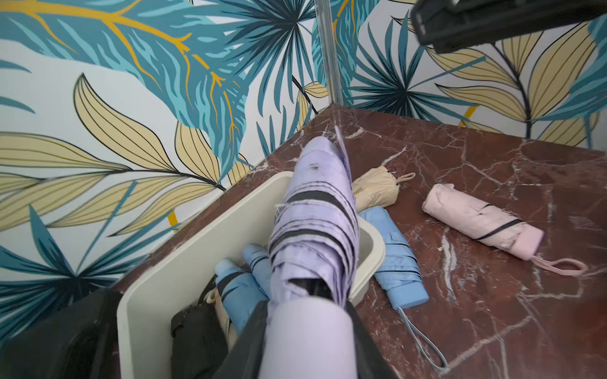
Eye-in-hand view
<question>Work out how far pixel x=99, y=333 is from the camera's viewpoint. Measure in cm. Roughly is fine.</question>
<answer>About 37cm.</answer>
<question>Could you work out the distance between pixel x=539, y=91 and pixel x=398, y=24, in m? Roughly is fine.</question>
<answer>About 0.35m.</answer>
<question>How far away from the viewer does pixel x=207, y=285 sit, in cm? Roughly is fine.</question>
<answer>About 35cm.</answer>
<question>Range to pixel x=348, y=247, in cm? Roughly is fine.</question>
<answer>About 9cm.</answer>
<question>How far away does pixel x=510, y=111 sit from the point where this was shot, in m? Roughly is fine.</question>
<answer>About 0.51m.</answer>
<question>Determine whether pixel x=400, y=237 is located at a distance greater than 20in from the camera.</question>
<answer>No.</answer>
